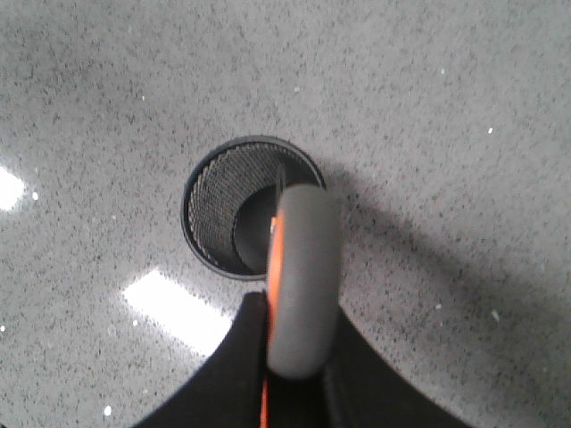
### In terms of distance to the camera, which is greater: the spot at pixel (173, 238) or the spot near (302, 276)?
spot at pixel (173, 238)

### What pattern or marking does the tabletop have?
It is covered in small dark speckles.

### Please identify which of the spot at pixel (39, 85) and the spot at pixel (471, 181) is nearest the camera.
spot at pixel (471, 181)

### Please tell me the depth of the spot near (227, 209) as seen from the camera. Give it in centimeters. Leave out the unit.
32.8

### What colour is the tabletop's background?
Grey

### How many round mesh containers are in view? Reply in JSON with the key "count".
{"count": 1}

